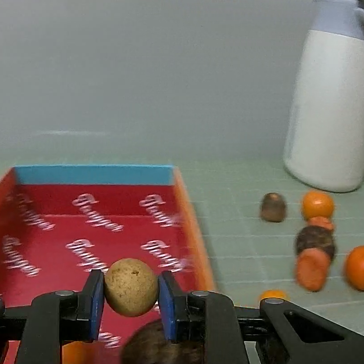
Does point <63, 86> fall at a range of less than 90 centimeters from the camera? Yes
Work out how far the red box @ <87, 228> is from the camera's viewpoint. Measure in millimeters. 322 millimeters
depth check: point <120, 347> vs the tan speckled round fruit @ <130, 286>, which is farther Point <120, 347>
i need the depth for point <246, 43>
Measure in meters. 0.484 meters
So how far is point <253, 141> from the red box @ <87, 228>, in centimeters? 33.3 centimeters
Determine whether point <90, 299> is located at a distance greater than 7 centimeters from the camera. Yes
